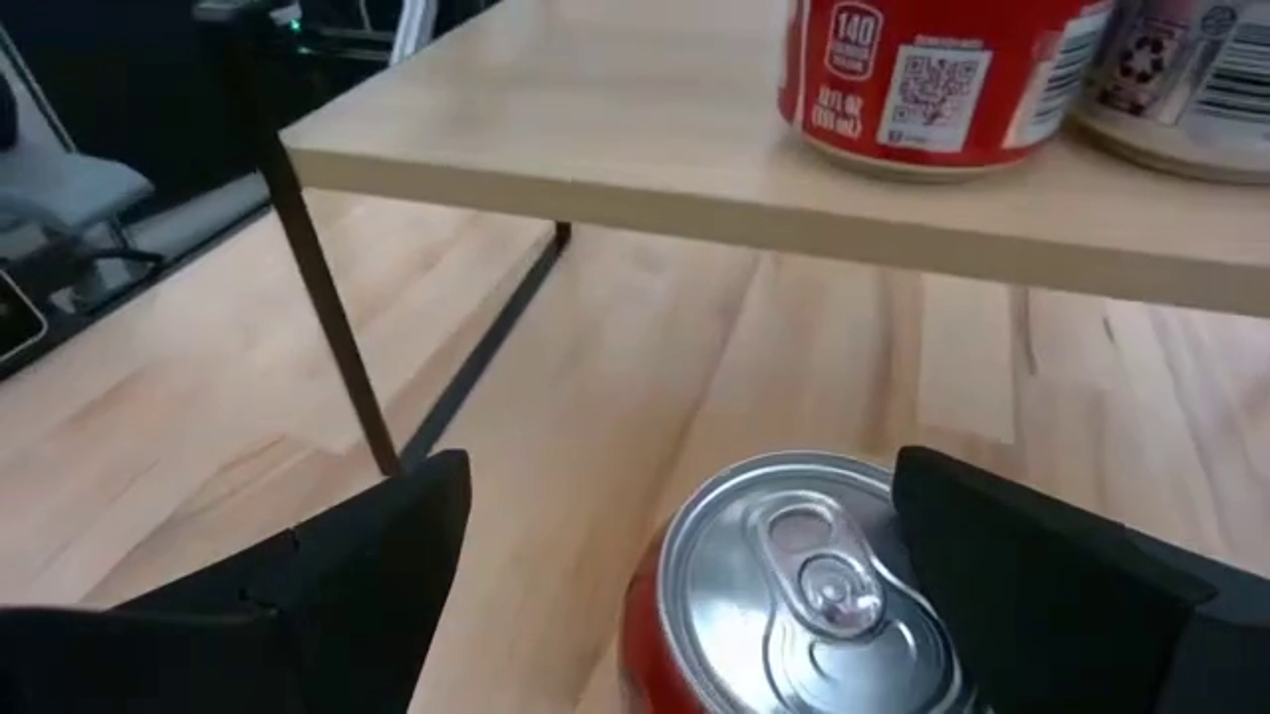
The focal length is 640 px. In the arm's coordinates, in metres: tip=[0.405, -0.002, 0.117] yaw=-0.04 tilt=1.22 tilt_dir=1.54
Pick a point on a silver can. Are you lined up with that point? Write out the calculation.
Silver can: at (1175, 100)
Where the gripper would land if lowered straight down: (687, 525)
Offset right in the picture ≈ 0.106 m
Offset up in the picture ≈ 0.069 m
Picture right, in the arm's axes = (cos(yaw), sin(yaw)) = (cos(-0.04), sin(-0.04)) = (0.999, -0.040)
Picture up, in the arm's axes = (-sin(yaw), cos(yaw)) = (0.040, 0.999)
Move = offset right × picture right + offset up × picture up = 0.106 × (0.999, -0.040) + 0.069 × (0.040, 0.999) = (0.109, 0.065) m
Goal = tip + move = (0.405, -0.002) + (0.109, 0.065) = (0.514, 0.063) m
Length of the move = √(0.109² + 0.065²) = 0.127 m
Lined up (within 0.02 m)? 0.127 ≥ 0.02, so no
